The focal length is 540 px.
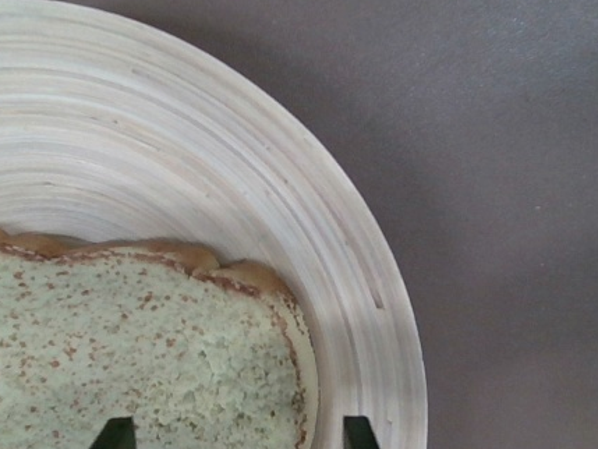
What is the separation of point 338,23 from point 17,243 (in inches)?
5.93

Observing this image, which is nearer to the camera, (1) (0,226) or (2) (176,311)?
(2) (176,311)

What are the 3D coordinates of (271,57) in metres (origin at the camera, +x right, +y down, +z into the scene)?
(-0.011, -0.066, 0.216)

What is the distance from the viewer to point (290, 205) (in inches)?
7.43

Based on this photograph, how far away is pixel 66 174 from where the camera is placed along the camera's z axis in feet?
0.68

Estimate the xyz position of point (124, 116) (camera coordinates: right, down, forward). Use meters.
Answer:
(-0.063, -0.039, 0.193)

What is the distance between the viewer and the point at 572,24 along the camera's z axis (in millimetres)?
205

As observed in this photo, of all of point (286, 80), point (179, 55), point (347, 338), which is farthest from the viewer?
point (286, 80)

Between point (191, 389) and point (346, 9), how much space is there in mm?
156

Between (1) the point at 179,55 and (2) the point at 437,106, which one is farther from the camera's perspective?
(2) the point at 437,106

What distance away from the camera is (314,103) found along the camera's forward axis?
0.22m

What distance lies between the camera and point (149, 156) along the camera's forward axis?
19.9cm

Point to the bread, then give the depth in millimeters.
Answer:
(117,352), 202 millimeters

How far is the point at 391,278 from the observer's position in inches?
7.15

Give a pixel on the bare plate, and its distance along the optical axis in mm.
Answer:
(103, 116), 195 mm

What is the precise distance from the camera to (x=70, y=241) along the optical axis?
21.8 cm

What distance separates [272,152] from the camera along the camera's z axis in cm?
18.2

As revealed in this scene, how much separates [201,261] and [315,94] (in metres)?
0.08
